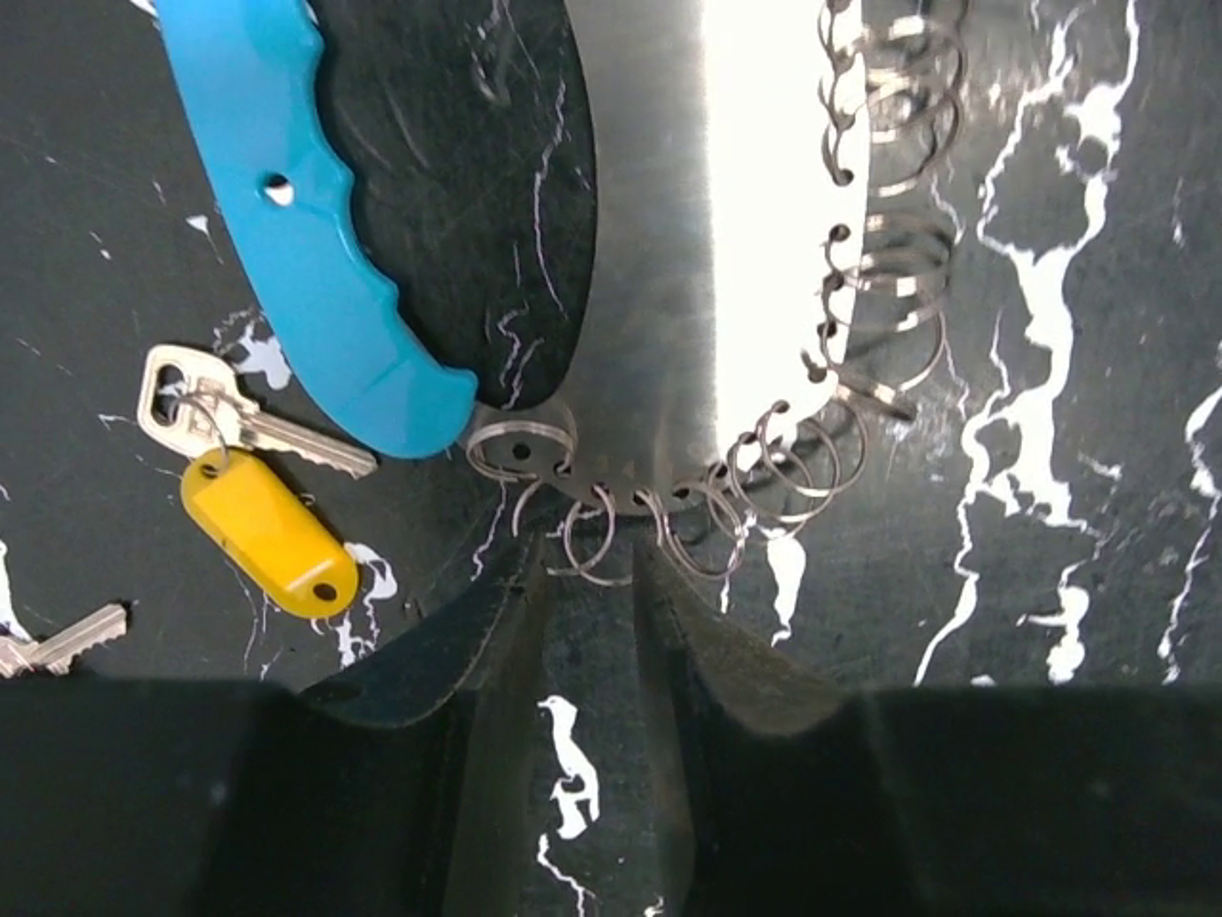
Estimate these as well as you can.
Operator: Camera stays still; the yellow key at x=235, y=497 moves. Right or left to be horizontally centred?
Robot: right
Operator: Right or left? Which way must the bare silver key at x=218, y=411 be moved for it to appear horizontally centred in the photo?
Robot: right
